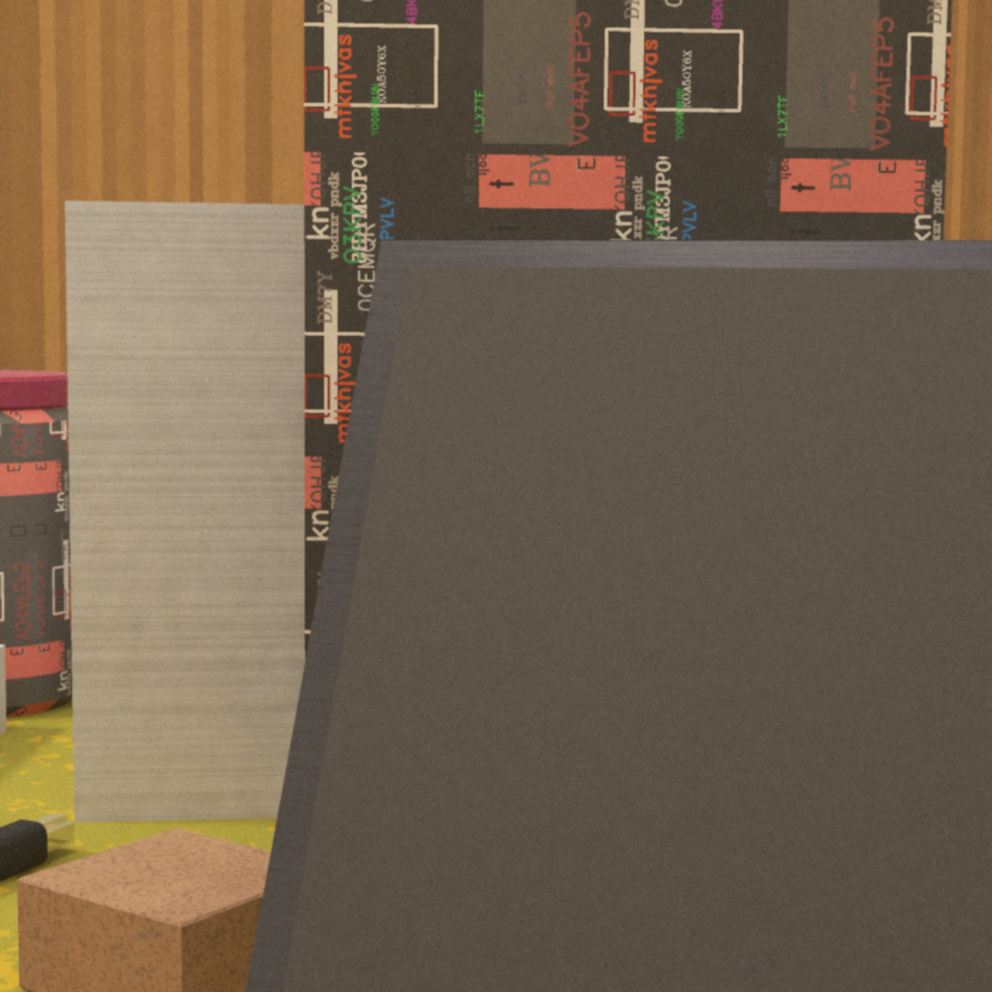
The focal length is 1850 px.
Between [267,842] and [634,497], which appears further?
[267,842]

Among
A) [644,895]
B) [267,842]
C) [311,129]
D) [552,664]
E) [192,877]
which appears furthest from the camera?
[267,842]

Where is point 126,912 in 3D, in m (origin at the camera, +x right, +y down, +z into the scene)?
(-0.095, 0.107, 0.475)

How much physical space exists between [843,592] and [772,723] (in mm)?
35

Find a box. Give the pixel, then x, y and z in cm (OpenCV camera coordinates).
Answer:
(144,918), at (-9.0, 10.8, 47.1)

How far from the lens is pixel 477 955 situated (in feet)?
1.339

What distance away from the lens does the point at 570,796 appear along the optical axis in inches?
16.44

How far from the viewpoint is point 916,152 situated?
22.78 inches

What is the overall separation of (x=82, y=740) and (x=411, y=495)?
0.832 feet

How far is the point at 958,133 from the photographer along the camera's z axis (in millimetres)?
5044

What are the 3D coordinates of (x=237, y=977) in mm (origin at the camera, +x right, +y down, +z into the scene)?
(-67, 126, 482)

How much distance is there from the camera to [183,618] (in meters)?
0.658

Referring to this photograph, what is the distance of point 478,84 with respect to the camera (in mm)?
571

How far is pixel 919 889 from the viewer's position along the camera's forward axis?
0.392 m

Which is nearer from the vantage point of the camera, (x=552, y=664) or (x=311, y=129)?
(x=552, y=664)

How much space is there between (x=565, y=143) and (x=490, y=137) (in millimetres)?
23

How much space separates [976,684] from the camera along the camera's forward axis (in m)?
0.407

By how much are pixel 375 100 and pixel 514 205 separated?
0.176 ft
